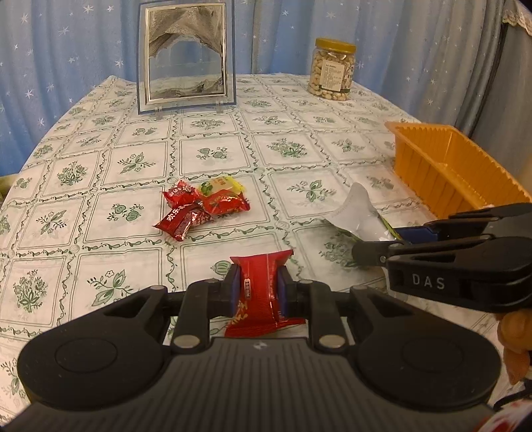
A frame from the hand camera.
Prompt: Measure the straight-line distance from the orange bin at (469, 185) to the gold lid at (322, 42).
Response: 41.2 cm

Prompt: How wide is the shiny red snack packet at (224, 201), for grasping purposes?
Response: 2.2 cm

Prompt: Of the shiny red snack packet at (224, 201) and the orange bin at (469, 185), which lies nearer to the camera?
Response: The shiny red snack packet

Prompt: Camera-to-gold lid at (322, 42) range?
Response: 43.8 cm

Prompt: Estimate the actual length of the shiny red snack packet at (224, 201).
Response: 3.9 cm

